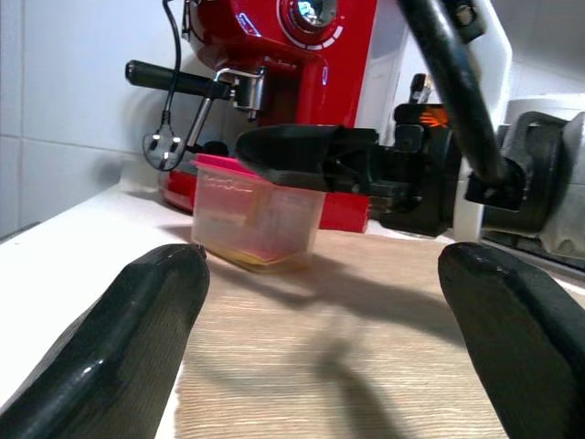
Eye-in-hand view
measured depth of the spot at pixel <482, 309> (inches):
3.2
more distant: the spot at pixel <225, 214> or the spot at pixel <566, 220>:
spot at pixel <225, 214>
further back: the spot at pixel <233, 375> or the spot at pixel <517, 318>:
spot at pixel <233, 375>
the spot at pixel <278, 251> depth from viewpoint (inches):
9.8
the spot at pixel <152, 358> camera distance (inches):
2.6
